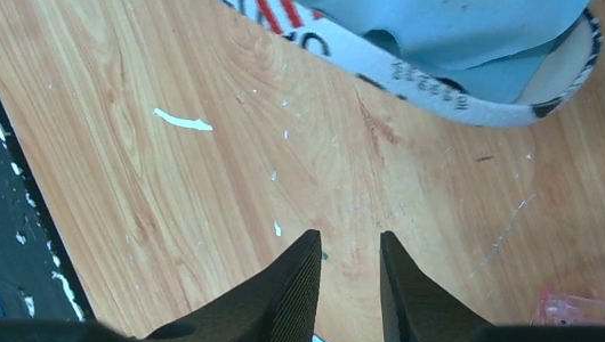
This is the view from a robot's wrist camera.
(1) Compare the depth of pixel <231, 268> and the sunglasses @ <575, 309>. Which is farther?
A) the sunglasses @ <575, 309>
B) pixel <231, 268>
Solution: B
